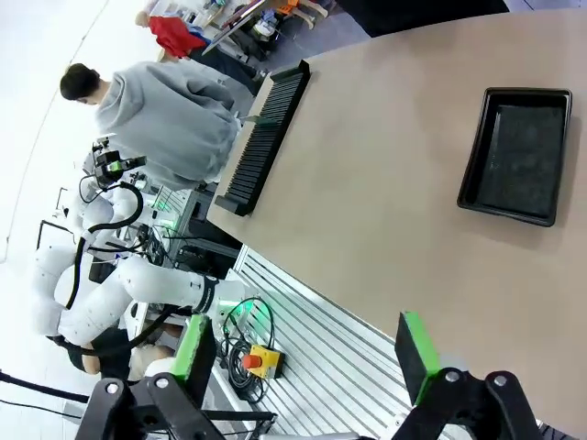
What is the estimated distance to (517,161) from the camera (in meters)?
0.354

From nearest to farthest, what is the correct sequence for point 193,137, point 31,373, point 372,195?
point 372,195 → point 193,137 → point 31,373

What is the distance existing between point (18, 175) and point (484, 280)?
5.128 metres

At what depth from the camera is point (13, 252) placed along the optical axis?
3.560m

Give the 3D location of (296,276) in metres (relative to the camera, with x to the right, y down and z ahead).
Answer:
(0.004, 0.101, 0.657)

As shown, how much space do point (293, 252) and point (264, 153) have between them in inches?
13.06

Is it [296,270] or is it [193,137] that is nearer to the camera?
[296,270]

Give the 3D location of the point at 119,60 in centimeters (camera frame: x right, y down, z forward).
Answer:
(-242.5, -229.0, 370.5)

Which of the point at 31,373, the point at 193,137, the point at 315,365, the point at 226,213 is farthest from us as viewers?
the point at 31,373

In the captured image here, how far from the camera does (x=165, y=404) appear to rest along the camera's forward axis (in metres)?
0.086

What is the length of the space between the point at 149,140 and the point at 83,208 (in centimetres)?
59.5

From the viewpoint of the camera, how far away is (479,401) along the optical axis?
0.082 metres

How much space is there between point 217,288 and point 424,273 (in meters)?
0.718

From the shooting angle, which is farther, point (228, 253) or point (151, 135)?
point (228, 253)

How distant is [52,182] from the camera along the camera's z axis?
3676 millimetres

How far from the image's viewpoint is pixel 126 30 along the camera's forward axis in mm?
3604

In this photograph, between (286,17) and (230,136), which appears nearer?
(230,136)

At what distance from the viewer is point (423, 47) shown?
1.842 ft

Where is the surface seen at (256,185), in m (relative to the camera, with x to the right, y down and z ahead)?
(-0.104, -0.109, 0.878)

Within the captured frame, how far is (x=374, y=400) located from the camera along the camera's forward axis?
581 mm

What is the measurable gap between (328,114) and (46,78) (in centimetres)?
460.7

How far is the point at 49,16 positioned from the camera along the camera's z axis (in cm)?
292.6

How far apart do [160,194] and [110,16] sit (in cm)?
318.4
